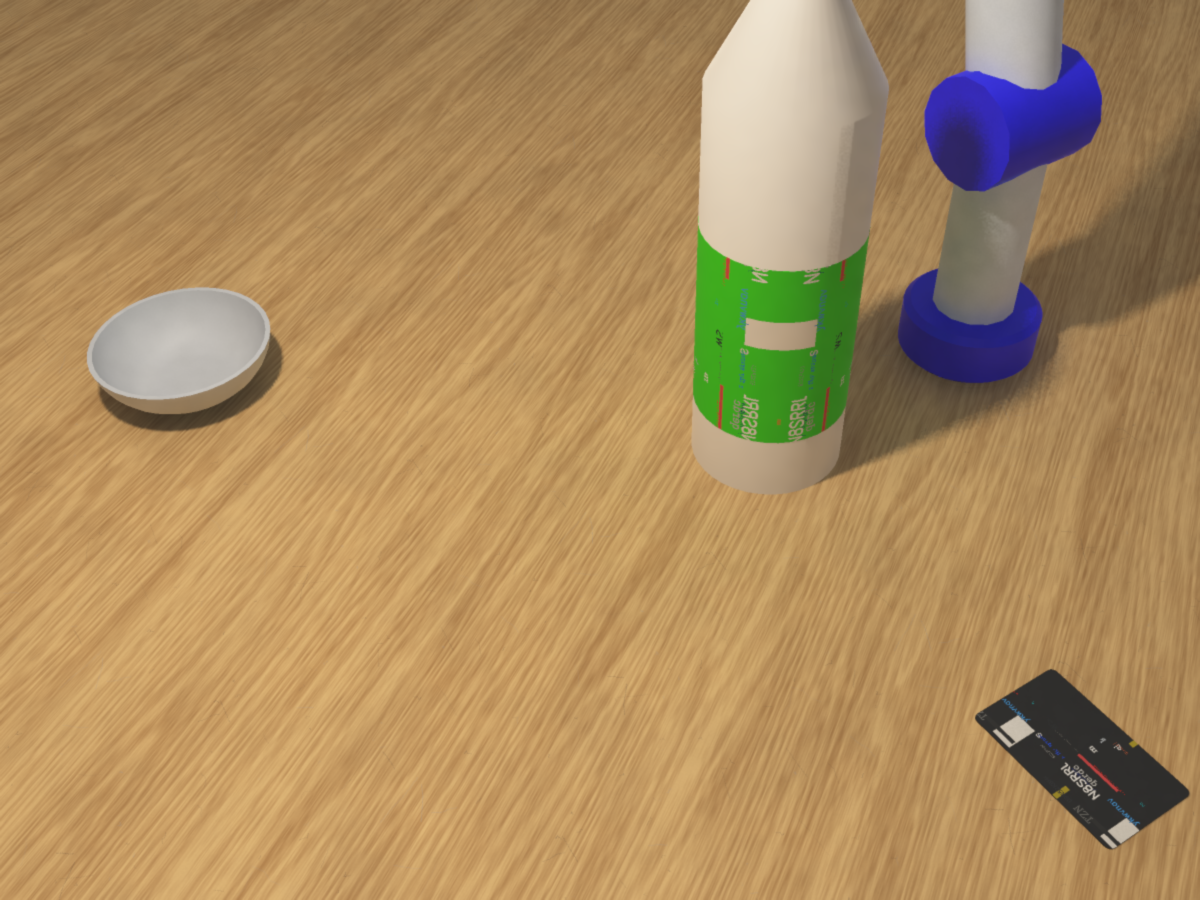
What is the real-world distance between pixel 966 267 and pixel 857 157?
197mm

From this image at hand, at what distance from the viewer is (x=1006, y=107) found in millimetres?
696

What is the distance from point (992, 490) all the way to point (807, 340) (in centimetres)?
15.9

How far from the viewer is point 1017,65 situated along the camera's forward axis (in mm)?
698

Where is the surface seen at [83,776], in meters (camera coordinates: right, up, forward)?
(-0.246, -0.155, 0.628)

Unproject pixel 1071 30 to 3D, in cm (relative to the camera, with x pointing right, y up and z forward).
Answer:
(41.6, 37.0, 116.5)

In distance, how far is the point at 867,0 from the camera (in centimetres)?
121.9

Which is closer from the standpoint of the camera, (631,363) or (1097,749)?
(1097,749)

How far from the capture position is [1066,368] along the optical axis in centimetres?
82.9

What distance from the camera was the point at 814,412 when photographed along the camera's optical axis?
0.717 metres

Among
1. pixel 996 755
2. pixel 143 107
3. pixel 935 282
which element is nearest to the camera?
pixel 996 755

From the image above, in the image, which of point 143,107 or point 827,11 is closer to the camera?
point 827,11

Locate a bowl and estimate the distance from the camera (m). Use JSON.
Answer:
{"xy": [180, 350], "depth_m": 0.857}

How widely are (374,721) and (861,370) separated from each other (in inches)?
14.93

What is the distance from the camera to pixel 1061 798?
0.605 m

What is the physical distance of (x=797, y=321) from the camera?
669 millimetres

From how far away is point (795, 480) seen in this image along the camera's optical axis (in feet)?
2.457

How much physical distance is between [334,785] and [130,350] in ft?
1.178
